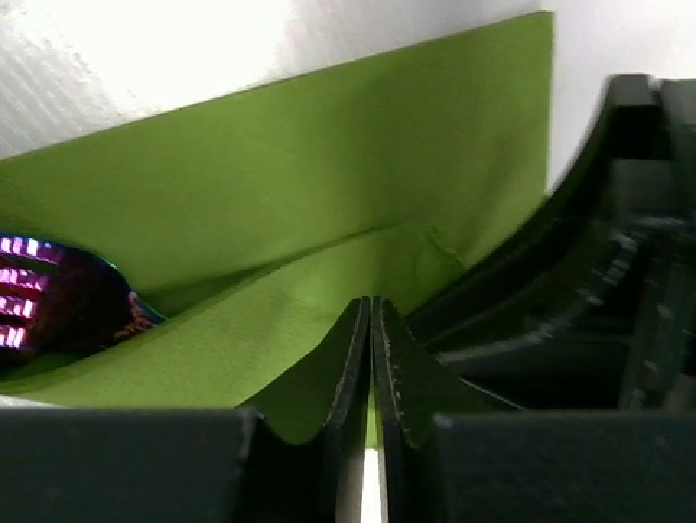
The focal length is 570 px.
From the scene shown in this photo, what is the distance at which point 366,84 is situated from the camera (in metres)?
0.17

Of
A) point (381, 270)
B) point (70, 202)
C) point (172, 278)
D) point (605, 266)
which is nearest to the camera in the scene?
point (605, 266)

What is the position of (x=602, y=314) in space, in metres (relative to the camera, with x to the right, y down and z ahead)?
(0.059, 0.012, 0.131)

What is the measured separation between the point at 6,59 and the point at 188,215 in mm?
56

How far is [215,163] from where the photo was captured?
0.16 m

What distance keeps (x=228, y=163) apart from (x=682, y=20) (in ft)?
0.73

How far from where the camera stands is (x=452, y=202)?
21.0cm

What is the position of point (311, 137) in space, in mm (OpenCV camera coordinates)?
(-12, -38, 172)

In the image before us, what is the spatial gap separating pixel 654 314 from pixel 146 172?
127mm

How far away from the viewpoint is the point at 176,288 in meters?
0.17

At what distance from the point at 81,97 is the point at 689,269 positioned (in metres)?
0.14

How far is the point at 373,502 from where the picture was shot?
0.829ft

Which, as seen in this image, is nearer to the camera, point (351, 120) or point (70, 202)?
point (70, 202)

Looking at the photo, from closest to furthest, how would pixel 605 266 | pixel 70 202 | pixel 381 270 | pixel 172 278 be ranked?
pixel 605 266 → pixel 70 202 → pixel 172 278 → pixel 381 270

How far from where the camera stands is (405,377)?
0.301 feet

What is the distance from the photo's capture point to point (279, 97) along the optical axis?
0.16 metres

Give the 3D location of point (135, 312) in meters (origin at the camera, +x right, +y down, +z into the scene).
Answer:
(-0.061, 0.014, 0.162)

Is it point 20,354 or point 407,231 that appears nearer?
point 20,354

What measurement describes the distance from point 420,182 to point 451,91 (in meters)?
0.03

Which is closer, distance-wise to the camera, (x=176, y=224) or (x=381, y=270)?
(x=176, y=224)

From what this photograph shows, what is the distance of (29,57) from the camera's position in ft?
0.42

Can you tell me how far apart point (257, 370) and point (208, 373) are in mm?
17

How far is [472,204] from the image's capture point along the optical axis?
21.5cm
